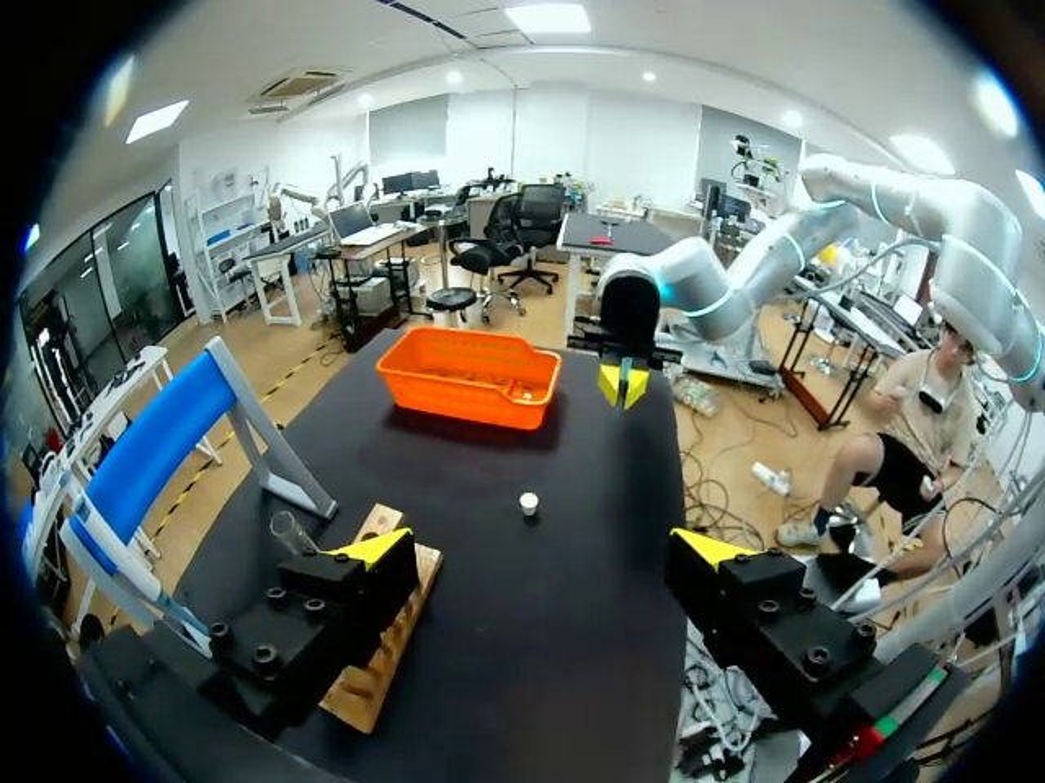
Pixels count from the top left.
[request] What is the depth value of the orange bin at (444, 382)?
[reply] 50.8 centimeters
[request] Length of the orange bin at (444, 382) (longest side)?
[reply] 31.4 centimeters
